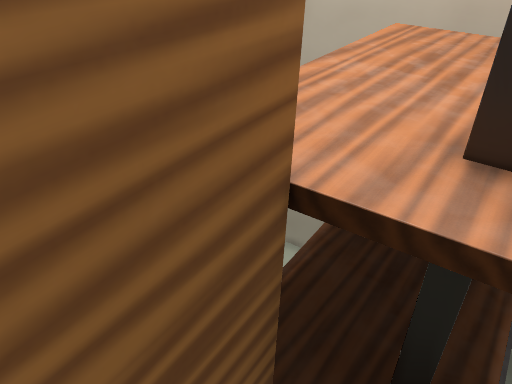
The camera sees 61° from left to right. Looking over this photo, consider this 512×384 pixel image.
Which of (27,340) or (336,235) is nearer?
(27,340)

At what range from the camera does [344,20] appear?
1282 millimetres

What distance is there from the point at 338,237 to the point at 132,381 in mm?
832

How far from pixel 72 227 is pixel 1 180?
43mm

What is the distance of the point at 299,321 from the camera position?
835 mm

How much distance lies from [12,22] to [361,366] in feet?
2.48

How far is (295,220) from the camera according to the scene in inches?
68.25

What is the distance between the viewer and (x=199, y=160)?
0.27m

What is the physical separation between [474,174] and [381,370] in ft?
1.52

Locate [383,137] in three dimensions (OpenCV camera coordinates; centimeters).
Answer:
(14.4, -6.2, 48.9)

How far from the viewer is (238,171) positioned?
0.31 metres

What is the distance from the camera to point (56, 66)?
0.17 m

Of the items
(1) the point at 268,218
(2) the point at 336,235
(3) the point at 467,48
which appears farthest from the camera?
(2) the point at 336,235

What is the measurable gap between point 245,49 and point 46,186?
0.15m

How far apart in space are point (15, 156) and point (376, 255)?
0.94m

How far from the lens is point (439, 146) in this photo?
1.553 ft

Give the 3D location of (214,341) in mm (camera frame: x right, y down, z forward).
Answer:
(-35, 128, 368)

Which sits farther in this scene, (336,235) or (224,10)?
(336,235)

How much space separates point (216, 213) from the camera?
0.30 meters

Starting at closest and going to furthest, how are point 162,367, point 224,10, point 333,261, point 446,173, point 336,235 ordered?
1. point 224,10
2. point 162,367
3. point 446,173
4. point 333,261
5. point 336,235

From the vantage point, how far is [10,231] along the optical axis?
174 millimetres

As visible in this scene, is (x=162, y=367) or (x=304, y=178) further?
(x=304, y=178)

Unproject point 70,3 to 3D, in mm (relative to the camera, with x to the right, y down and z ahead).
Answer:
(-71, -72, 165)
